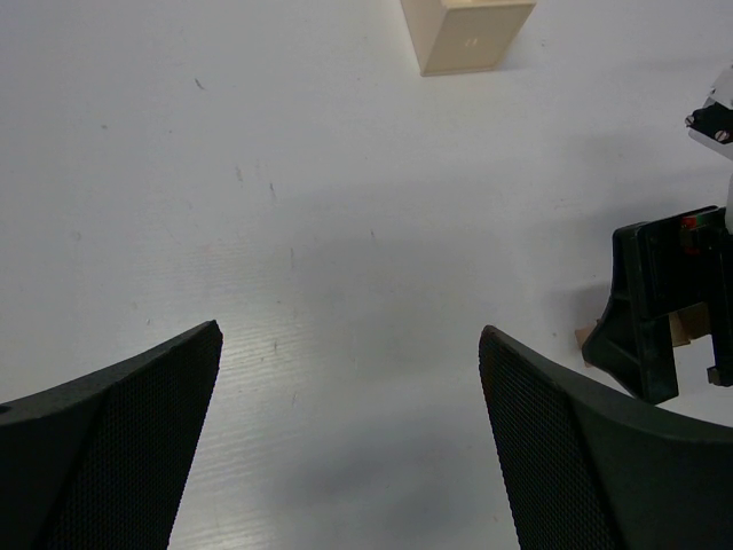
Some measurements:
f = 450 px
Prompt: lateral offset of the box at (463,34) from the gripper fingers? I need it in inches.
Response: 3.2 in right, more or less.

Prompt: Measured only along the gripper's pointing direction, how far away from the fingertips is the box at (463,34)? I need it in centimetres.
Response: 29.7 cm from the fingertips.

